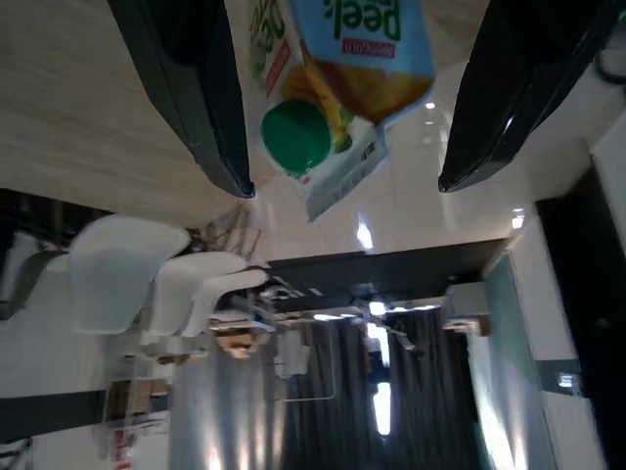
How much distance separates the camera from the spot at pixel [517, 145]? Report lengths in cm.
I'd estimate 8.3 cm.
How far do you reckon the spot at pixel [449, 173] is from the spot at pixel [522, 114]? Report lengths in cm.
I'd say 2.9 cm.
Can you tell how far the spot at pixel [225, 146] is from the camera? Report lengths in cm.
About 8.2 cm from the camera.
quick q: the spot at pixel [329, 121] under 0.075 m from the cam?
no
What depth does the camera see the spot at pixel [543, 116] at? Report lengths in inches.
Its depth is about 3.0 in.
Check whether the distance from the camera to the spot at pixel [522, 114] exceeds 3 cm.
yes
